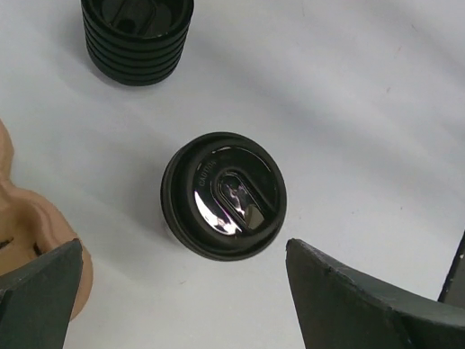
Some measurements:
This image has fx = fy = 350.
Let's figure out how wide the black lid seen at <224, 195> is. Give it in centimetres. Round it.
9 centimeters.

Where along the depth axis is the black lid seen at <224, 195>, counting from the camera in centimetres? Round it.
23 centimeters.

